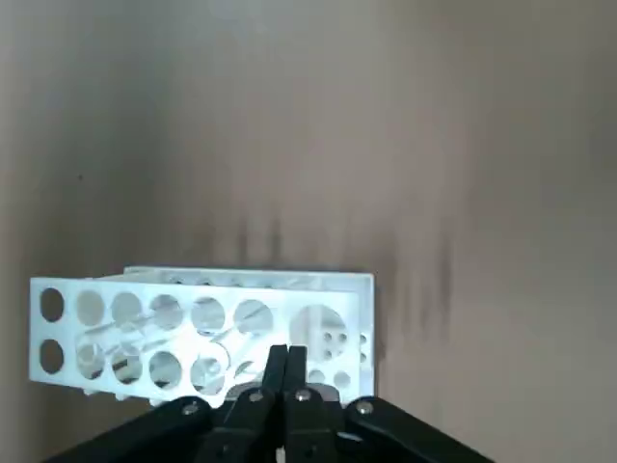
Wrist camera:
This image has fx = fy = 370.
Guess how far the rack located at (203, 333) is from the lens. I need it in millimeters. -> 217 mm
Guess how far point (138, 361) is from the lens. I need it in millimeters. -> 233 mm
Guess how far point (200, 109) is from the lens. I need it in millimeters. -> 325 mm
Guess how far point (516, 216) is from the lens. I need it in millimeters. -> 264 mm
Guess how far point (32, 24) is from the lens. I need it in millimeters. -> 376 mm
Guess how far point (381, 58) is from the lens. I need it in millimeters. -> 287 mm
